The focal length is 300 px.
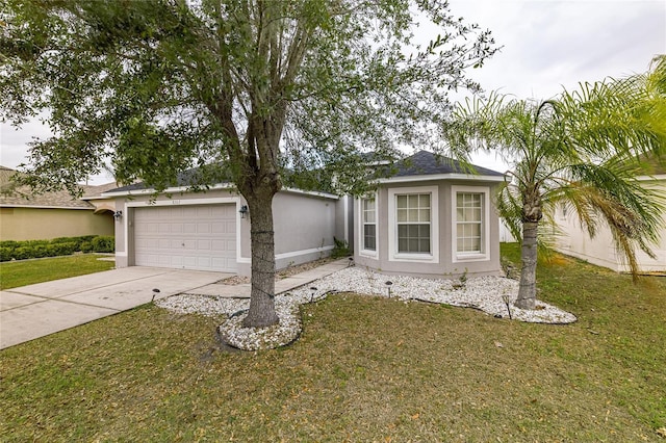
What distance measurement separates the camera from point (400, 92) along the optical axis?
4332 millimetres

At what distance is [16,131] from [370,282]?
23.1ft

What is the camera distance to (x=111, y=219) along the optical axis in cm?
1906

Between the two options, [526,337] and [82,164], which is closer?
[82,164]

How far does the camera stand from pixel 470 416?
2.78 m

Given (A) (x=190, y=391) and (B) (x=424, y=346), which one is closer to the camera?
(A) (x=190, y=391)

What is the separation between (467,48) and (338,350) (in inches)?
166

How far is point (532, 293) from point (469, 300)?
115cm

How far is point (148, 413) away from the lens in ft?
9.48

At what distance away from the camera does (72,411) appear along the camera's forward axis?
297cm

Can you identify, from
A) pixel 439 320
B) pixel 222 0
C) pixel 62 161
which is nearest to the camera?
pixel 222 0

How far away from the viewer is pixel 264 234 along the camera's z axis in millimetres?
4477

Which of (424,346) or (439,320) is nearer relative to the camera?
(424,346)

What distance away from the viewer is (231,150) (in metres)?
3.85

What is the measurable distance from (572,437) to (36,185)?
6059mm

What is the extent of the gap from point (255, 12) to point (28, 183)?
10.4ft

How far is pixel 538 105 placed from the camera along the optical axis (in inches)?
208

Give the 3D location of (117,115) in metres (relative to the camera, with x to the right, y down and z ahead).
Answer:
(-2.16, -1.06, 2.96)

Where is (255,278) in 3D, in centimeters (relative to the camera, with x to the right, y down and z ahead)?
(-120, 88, 457)

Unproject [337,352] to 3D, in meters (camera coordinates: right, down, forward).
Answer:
(0.06, 1.78, 4.02)

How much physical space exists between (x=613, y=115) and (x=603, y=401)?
13.1 feet

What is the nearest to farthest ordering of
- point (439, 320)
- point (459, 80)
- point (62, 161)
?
1. point (62, 161)
2. point (459, 80)
3. point (439, 320)

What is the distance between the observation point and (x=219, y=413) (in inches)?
113
